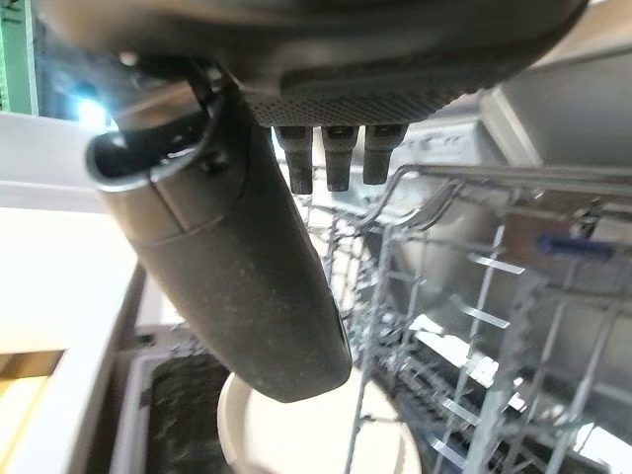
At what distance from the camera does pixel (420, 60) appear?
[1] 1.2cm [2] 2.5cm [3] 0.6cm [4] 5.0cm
4
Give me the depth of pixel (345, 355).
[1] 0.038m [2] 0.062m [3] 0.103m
3
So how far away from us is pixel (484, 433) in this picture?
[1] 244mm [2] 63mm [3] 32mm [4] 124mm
4
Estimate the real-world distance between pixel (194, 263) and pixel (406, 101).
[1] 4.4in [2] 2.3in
2
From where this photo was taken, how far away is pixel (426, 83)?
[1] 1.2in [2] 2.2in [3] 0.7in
2
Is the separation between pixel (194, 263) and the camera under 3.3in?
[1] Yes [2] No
1
